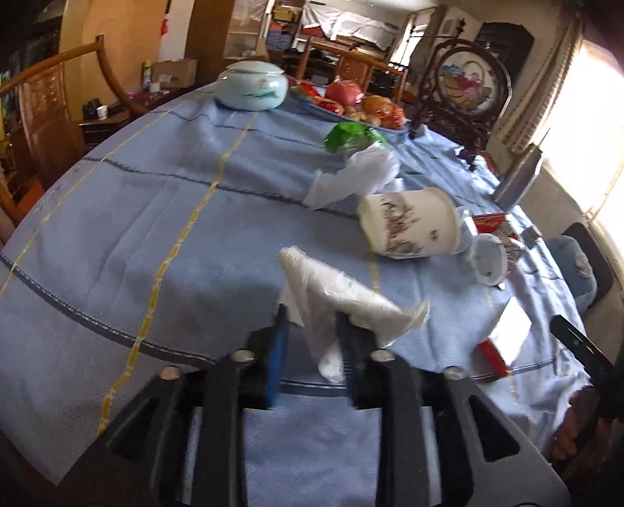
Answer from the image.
In this image, the depth of point <230, 374> is roughly 0.066m.
Point <166, 224> is at a depth of 0.166m.
Measured from the camera, point <394, 126> is 0.474m away.
Measured from the camera, point <163, 268> is 0.142m away.
In this image, the depth of point <259, 282> is roughly 0.158m.
Point <207, 245> lies at roughly 0.165m from the camera.
